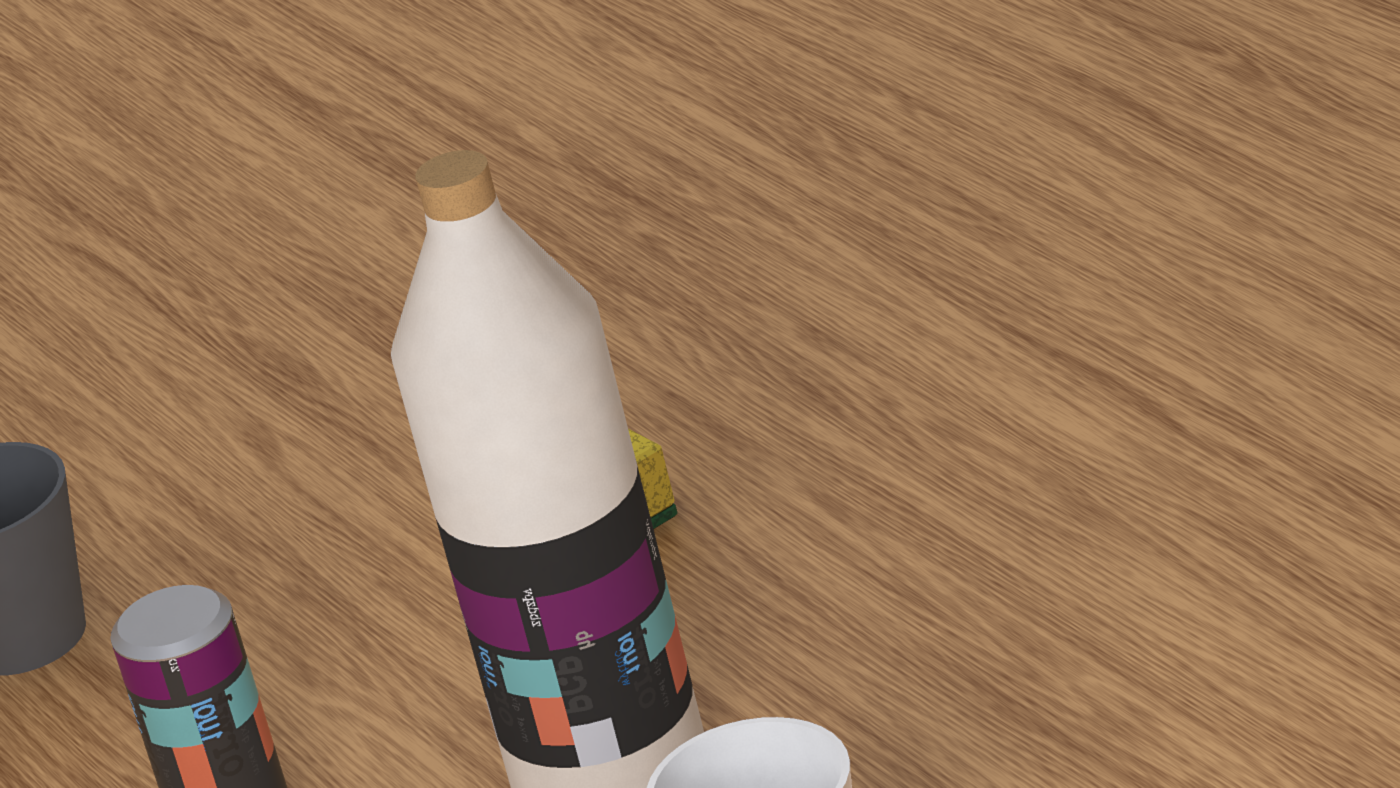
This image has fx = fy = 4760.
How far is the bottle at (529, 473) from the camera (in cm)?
197.8
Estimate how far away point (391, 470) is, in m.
2.347
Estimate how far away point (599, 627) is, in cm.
199.6
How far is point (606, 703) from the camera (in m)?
2.014
